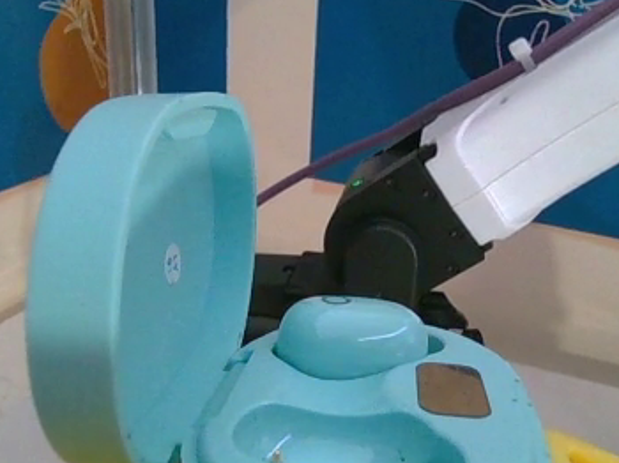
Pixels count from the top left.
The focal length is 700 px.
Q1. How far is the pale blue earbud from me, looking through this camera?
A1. about 9.2 centimetres

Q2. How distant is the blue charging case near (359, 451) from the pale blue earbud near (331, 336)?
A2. about 1.6 centimetres

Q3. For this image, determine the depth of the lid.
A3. about 6.7 centimetres

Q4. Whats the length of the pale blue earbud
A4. about 2.0 centimetres

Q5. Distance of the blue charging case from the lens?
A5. about 8.1 centimetres

